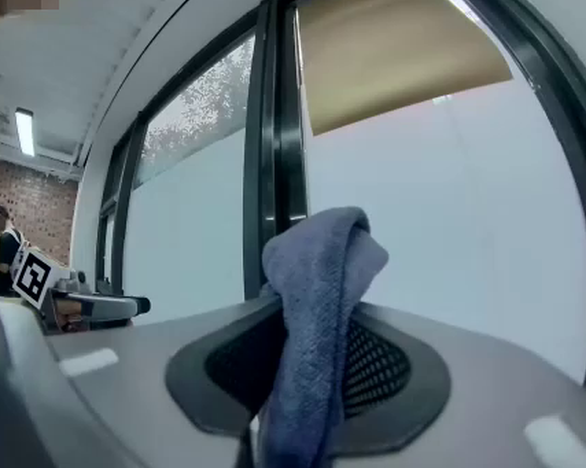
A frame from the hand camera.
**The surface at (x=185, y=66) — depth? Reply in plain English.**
From where the picture was taken, the surface at (x=185, y=66) is about 1136mm away.

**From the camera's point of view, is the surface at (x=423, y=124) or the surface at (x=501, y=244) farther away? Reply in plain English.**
Between the surface at (x=501, y=244) and the surface at (x=423, y=124), the one lying at greater depth is the surface at (x=423, y=124).

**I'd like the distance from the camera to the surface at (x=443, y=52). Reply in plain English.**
The surface at (x=443, y=52) appears at a camera distance of 344mm.

